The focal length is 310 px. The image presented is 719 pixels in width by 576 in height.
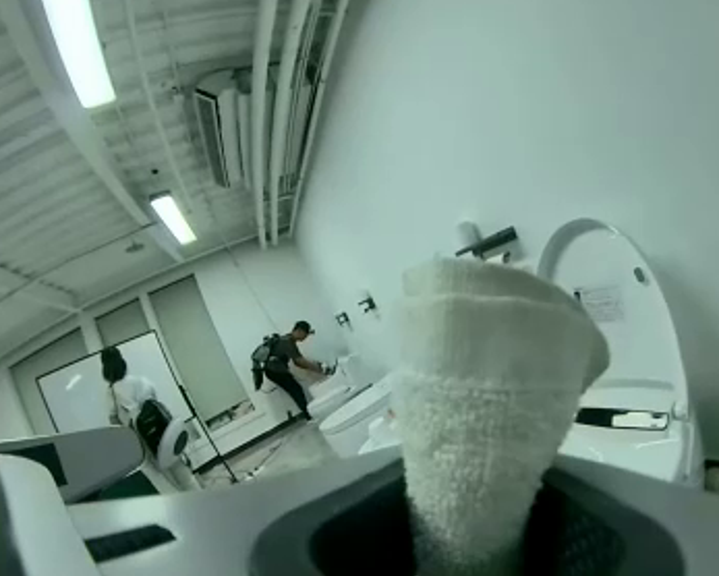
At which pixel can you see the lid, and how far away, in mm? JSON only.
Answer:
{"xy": [624, 295], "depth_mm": 564}

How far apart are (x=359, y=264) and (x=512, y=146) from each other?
189.6 centimetres

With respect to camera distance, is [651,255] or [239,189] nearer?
[651,255]

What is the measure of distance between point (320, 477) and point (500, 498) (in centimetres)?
4.9

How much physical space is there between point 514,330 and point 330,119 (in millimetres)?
2479

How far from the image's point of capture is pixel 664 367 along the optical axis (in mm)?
493

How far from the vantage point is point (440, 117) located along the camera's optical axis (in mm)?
1184

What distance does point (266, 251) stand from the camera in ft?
16.497

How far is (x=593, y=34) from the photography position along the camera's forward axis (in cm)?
51.5

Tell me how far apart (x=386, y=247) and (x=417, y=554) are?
2077 millimetres

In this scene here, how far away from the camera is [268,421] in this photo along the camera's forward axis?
4.406 metres

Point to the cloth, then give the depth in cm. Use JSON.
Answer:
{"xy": [487, 371], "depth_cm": 6.8}

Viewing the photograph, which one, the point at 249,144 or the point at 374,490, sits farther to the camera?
the point at 249,144

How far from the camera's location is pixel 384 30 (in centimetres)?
130.2

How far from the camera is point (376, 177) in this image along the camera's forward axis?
6.151ft

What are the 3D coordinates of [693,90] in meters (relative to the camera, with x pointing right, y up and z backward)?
(0.657, 0.453, -0.355)

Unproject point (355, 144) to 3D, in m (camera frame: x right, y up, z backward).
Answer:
(-0.061, 0.917, -1.983)

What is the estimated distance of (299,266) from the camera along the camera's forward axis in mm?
5001

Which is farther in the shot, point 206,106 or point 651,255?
point 206,106
